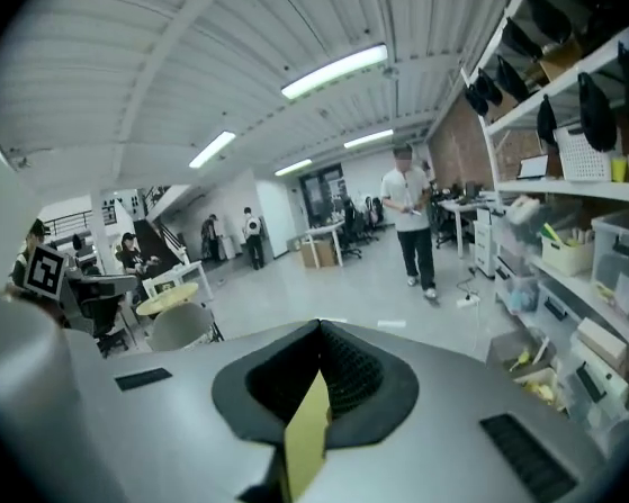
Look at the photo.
Question: What is the distance between the camera and the spot at <204, 231>?
Answer: 4.76 m

Question: What is the distance between the camera and the spot at <288, 270>?
Answer: 3.55 m

Question: What is the distance between the camera and the spot at <201, 101>?
Answer: 1.50 m

Question: What is the distance between the camera and the spot at <231, 170>?
Answer: 4.23 m

Question: What is the distance between the camera and the spot at <464, 328>?
Answer: 0.99 m

Question: What is the distance between the camera and the spot at <269, 124>?
Answer: 2.49 m

Question: How far back from the lens is the spot at <181, 143>?
Answer: 2.18 m

